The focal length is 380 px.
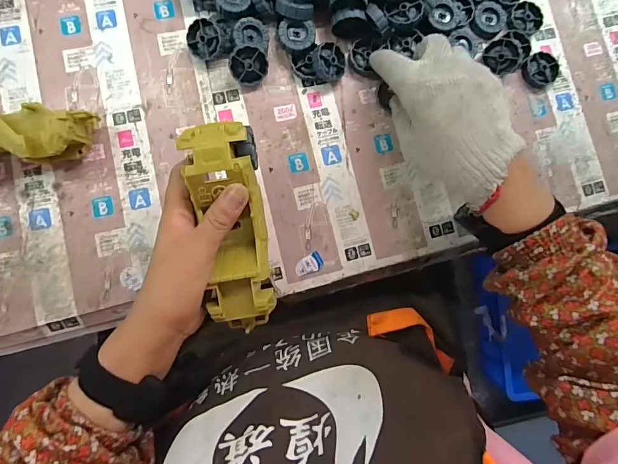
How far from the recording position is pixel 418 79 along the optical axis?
317 millimetres

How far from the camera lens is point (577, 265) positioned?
284 mm

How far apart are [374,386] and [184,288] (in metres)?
0.161

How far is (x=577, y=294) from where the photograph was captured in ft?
0.957

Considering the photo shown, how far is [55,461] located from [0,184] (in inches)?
10.29

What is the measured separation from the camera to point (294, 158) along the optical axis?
1.281 ft

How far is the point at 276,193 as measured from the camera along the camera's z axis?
390mm

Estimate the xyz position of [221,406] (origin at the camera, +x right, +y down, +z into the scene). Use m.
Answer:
(-0.070, 0.140, 0.325)

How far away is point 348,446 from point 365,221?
0.205m

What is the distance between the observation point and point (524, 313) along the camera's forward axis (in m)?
0.307

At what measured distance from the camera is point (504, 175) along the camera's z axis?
288 mm

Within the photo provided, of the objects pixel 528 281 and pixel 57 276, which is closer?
pixel 528 281

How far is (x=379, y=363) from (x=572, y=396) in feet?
0.468

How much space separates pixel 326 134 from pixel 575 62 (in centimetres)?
31.3

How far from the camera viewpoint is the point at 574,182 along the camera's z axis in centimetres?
41.8

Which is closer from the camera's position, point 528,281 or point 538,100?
point 528,281

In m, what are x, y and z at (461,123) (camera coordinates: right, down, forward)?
(0.127, -0.091, 0.303)

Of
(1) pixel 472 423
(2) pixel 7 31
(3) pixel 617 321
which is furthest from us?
(2) pixel 7 31

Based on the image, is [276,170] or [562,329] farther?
[276,170]

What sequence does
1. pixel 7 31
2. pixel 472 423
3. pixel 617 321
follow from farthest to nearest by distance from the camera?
pixel 7 31 > pixel 617 321 > pixel 472 423

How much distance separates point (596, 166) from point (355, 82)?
0.961ft

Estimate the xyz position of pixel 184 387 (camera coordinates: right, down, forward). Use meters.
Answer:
(-0.107, 0.132, 0.342)

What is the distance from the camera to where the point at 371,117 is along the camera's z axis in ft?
1.311
